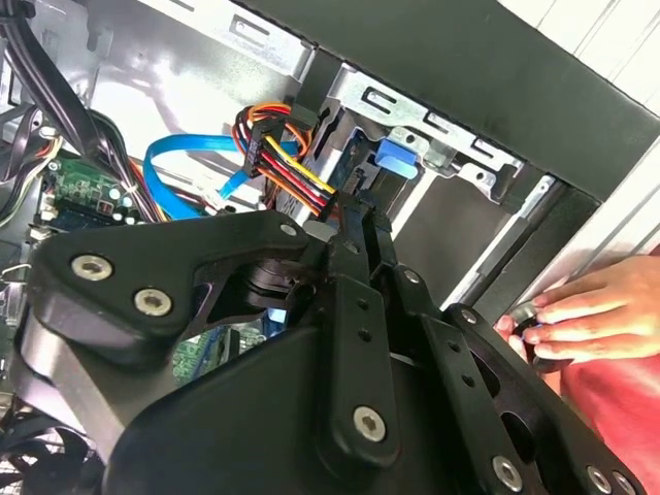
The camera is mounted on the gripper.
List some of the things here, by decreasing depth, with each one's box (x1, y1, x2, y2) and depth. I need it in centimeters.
1. green circuit board: [172, 332, 218, 387]; 39.6 cm
2. black computer fan: [0, 417, 103, 495]; 32.7 cm
3. green circuit board: [52, 158, 132, 217]; 29.5 cm
4. blue flat cable: [220, 170, 250, 200]; 25.1 cm
5. black cable bundle: [1, 105, 39, 183]; 21.1 cm
6. black cable bundle: [0, 0, 159, 222]; 19.2 cm
7. multicolored wire bundle: [232, 102, 335, 216]; 16.4 cm
8. blue plastic latch: [375, 139, 418, 179]; 15.8 cm
9. blue flat cable: [143, 134, 297, 220]; 14.3 cm

